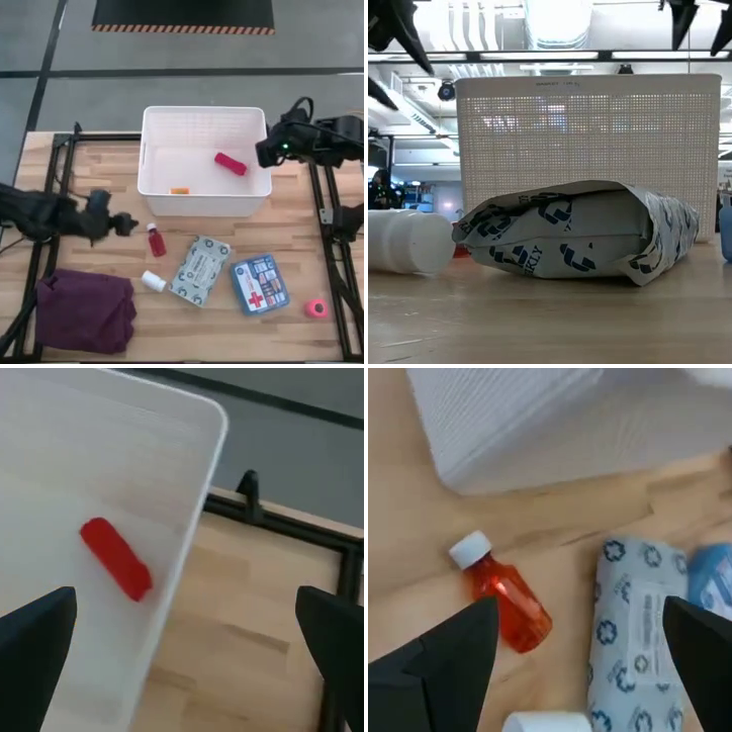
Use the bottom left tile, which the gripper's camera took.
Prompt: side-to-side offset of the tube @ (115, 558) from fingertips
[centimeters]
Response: Left 7.1 cm

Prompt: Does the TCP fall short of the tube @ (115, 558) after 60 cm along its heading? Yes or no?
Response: No

